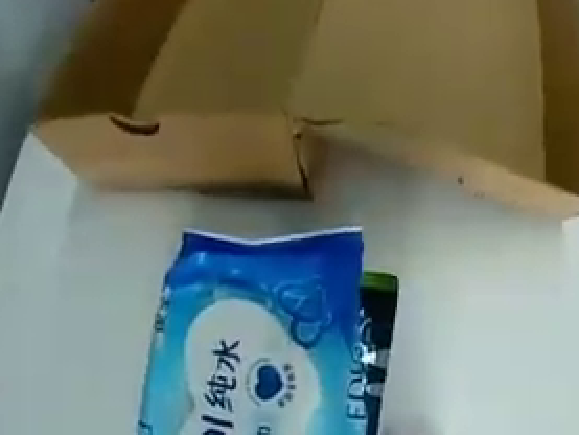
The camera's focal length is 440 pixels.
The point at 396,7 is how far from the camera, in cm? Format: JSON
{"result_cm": 21.8}
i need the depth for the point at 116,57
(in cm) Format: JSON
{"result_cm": 28.1}
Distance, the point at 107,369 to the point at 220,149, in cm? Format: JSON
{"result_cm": 15.3}
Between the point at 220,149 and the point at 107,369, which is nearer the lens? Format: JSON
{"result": "point at 220,149"}
